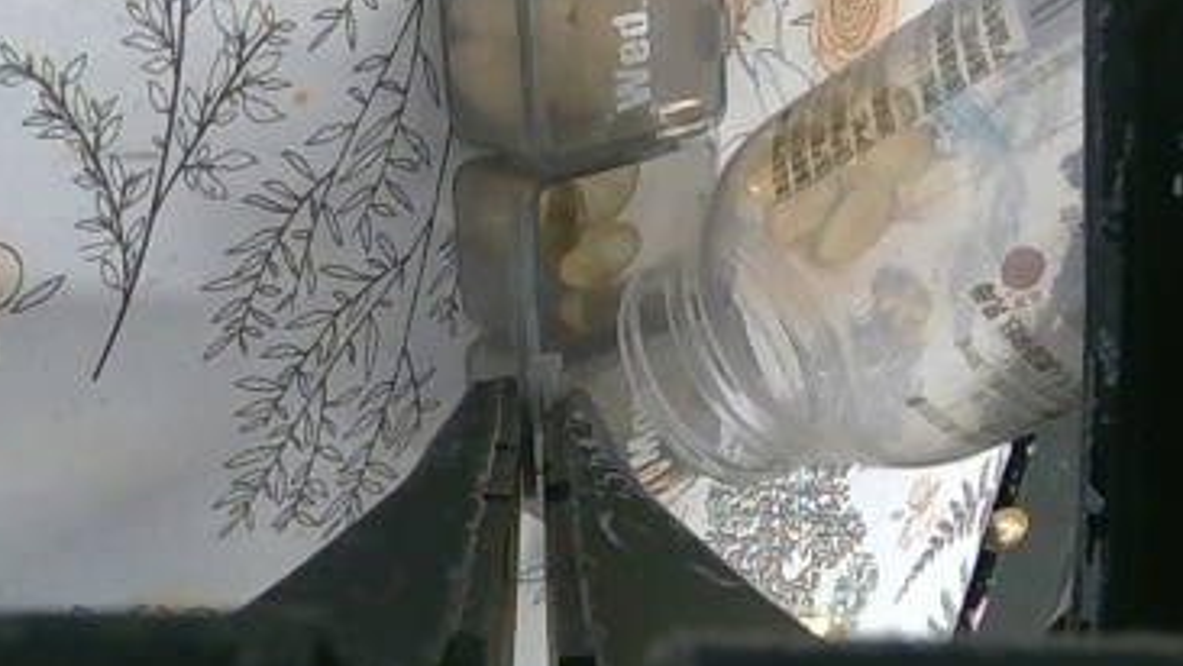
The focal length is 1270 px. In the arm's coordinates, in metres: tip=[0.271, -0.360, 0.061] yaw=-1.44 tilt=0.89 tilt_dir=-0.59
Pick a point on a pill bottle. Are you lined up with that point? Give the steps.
Pill bottle: at (874, 305)
Where the gripper would land, going straight down: (327, 323)
Error right in the picture ≈ 0.028 m
Error up in the picture ≈ 0.014 m
Picture right, in the arm's axes = (cos(yaw), sin(yaw)) = (cos(-1.44), sin(-1.44)) = (0.130, -0.991)
Picture up, in the arm's axes = (-sin(yaw), cos(yaw)) = (0.991, 0.130)
Move = error right * picture right + error up * picture up = 0.028 * (0.130, -0.991) + 0.014 * (0.991, 0.130) = (0.018, -0.026) m
Target = tip + move = (0.271, -0.360) + (0.018, -0.026) = (0.289, -0.386) m
Distance to move = sqrt(0.018^2 + (-0.026)^2) = 0.032 m
Lined up (within 0.02 m)? 0.032 >= 0.02, so no
